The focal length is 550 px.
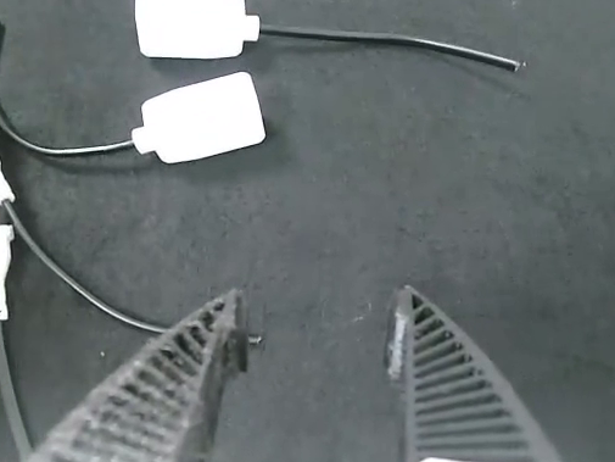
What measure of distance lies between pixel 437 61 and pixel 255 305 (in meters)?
0.144

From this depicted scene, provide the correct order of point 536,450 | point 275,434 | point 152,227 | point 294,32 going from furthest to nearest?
point 294,32 > point 152,227 > point 275,434 > point 536,450

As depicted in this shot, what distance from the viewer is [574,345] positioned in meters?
0.222

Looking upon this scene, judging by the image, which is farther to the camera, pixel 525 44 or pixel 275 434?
pixel 525 44

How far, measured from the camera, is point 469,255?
23.4cm

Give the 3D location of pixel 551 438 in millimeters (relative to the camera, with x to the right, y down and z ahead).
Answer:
(91, 78, 211)

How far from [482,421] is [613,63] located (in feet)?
0.780

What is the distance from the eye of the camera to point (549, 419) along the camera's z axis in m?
0.213

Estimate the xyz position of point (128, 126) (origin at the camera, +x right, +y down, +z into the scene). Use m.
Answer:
(-0.082, -0.048, 0.252)

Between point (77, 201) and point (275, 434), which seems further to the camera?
point (77, 201)

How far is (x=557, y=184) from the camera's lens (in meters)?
0.245

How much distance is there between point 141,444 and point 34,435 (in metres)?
0.153

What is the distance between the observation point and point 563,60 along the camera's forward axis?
0.267m

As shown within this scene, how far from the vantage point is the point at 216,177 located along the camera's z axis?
0.244 m

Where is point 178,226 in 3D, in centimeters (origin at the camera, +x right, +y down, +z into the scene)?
(-5.6, -0.2, 23.7)

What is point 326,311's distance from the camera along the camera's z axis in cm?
22.5

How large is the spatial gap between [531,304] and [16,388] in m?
0.207

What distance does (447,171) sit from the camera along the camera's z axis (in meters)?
0.247

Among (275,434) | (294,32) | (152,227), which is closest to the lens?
(275,434)

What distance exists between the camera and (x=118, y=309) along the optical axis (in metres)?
0.224

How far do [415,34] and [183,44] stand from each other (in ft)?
0.365

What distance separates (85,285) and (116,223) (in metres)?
0.029

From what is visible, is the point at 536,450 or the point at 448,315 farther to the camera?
the point at 448,315
